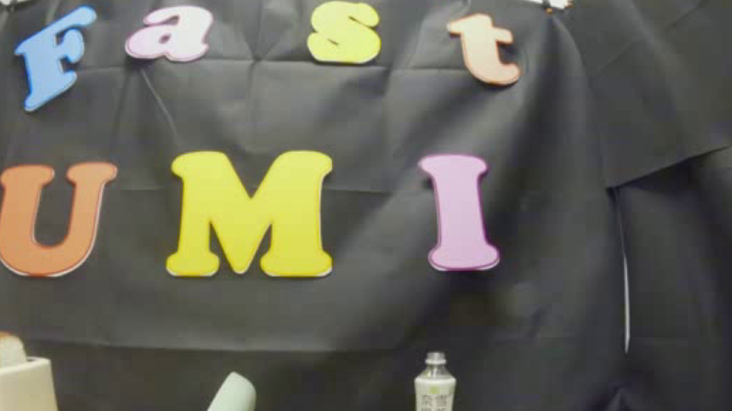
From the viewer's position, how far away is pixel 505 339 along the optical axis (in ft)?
3.121

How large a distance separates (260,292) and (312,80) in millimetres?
602

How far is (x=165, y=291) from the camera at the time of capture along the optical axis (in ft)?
2.859

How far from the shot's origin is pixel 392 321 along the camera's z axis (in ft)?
3.028

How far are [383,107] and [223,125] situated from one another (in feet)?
1.265

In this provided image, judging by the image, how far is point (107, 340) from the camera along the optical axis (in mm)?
809

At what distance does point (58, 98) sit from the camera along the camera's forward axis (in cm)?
94.8

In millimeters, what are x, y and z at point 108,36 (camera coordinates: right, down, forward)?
(-683, -570, 1027)

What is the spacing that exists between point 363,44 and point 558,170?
0.624 m

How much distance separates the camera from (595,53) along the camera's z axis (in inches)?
45.15

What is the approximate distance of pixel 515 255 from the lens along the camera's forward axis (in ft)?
3.335

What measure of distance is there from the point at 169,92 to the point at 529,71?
95.3 centimetres

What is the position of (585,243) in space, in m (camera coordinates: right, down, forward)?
(0.533, 0.086, 1.022)

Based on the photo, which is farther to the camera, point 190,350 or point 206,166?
point 206,166

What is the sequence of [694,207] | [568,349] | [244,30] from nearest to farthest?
1. [694,207]
2. [568,349]
3. [244,30]

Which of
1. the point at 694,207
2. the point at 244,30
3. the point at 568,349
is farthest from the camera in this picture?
the point at 244,30

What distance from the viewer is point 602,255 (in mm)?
1009

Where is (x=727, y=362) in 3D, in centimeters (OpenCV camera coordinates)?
(71.7, 30.4, 62.9)

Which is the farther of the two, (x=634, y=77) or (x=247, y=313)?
(x=634, y=77)

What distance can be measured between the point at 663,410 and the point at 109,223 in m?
1.324

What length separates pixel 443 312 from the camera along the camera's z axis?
0.952 m

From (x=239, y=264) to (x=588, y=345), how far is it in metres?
0.826

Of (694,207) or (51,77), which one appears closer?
(694,207)
